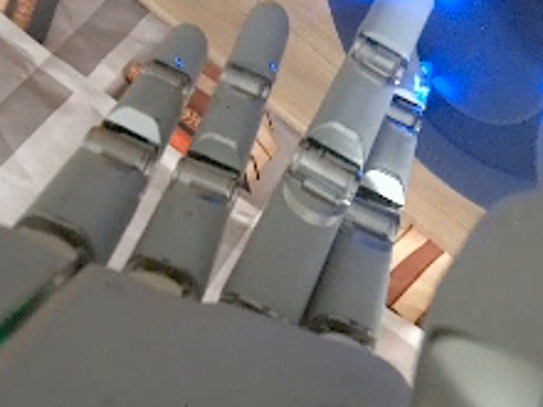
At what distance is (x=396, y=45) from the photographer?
0.388 ft

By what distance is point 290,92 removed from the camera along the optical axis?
1.549 ft

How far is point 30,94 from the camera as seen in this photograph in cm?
49.0

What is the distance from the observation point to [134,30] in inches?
20.59

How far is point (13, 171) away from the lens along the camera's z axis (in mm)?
469

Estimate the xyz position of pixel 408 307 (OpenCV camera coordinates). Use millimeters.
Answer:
(130, 89, 513)

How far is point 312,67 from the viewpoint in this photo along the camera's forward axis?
0.427 metres

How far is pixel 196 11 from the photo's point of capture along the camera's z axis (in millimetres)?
461

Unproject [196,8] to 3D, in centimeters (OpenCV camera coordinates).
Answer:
(-6.1, -15.1, 45.8)

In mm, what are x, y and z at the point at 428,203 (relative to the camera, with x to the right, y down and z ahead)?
(140, 0, 479)

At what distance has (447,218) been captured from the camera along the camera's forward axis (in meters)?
0.479

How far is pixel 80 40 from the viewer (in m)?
0.512
